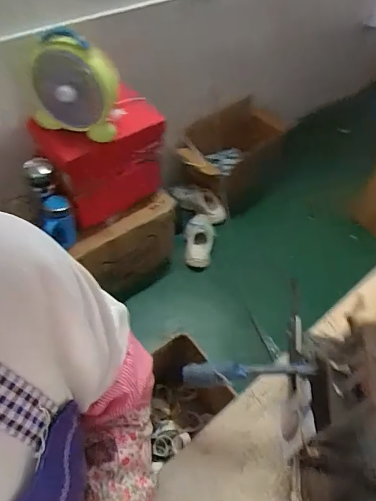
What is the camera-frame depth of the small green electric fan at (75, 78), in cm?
103.0
